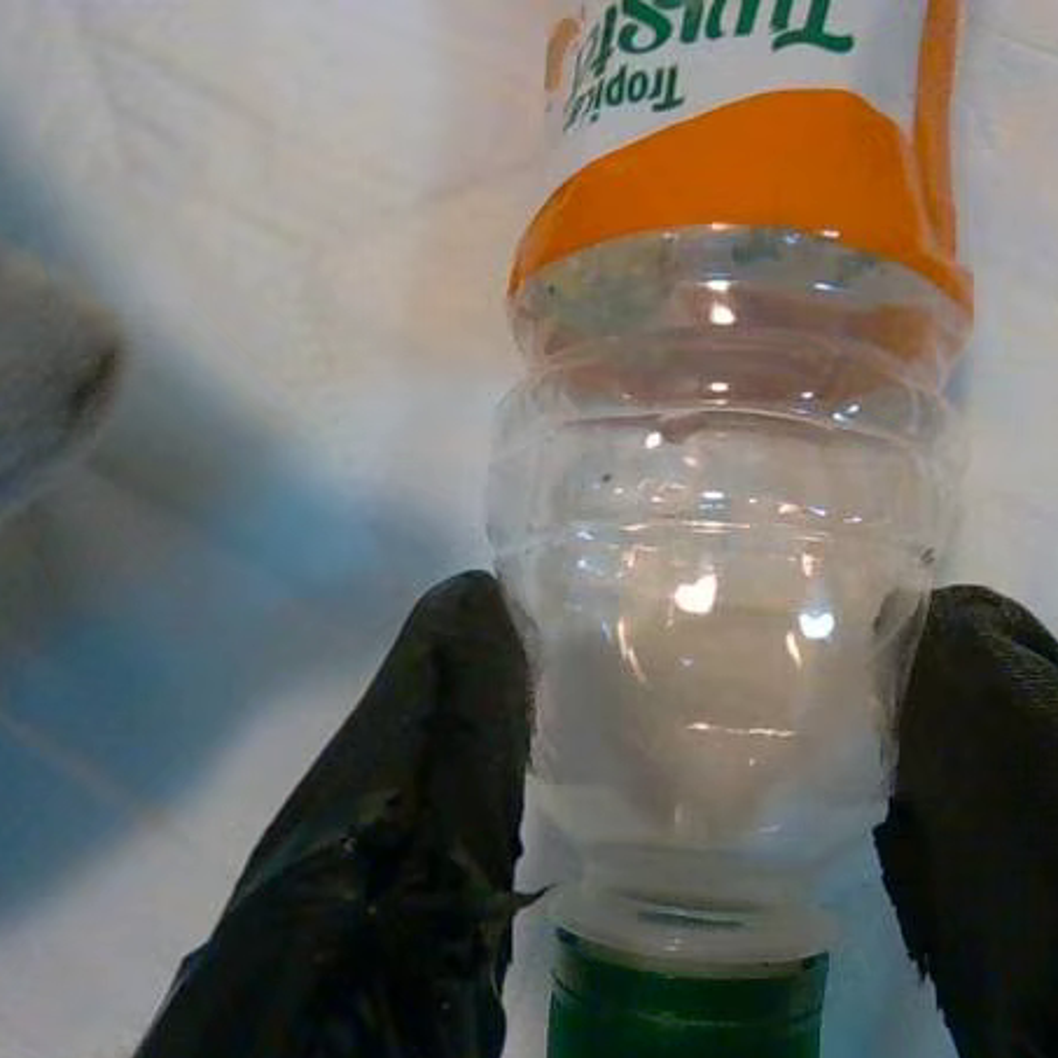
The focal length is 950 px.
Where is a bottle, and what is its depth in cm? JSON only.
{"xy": [727, 454], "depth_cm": 9.1}
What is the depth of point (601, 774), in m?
0.09
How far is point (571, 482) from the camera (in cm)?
9.6
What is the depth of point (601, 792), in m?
0.09
